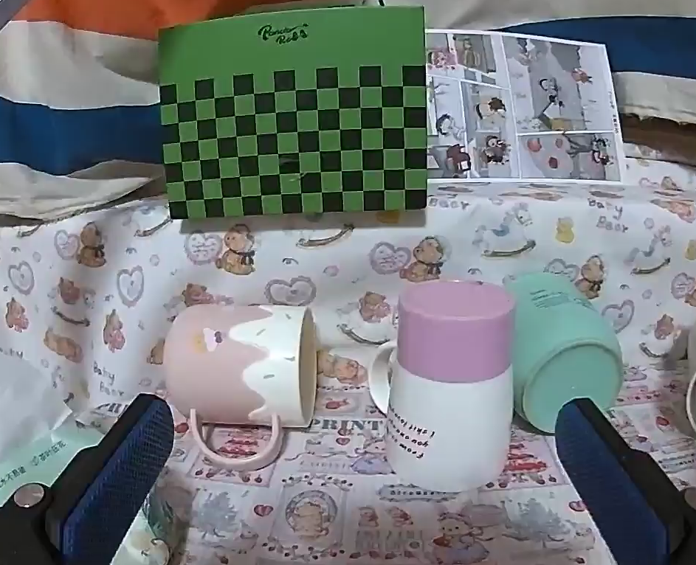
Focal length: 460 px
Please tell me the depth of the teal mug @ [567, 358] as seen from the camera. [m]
Approx. 0.250 metres
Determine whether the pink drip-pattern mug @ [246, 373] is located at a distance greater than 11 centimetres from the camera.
Yep
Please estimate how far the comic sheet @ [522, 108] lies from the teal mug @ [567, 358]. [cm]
Approx. 25.8 centimetres
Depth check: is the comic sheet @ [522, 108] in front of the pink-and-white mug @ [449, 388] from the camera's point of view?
Nope
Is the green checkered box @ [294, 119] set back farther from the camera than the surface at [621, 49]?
Nope
